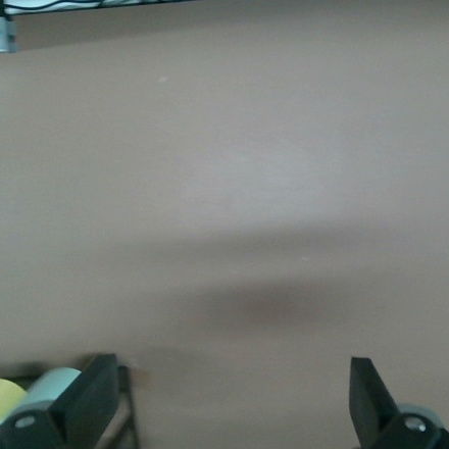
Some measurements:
Input: For the next grasp on the mint cup @ <52, 387>, shift left or shift right?
Output: Left.
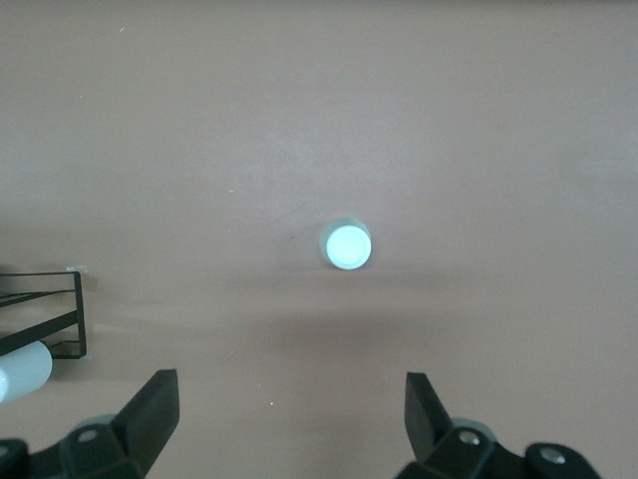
Input: For the next grasp on the mint cup @ <349, 245>, shift left or shift right?
Output: Right.
